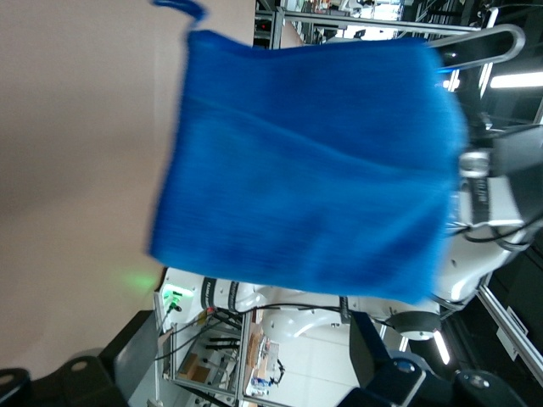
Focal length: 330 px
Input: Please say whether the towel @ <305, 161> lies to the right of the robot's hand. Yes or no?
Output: yes
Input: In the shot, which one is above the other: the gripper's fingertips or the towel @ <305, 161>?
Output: the towel @ <305, 161>
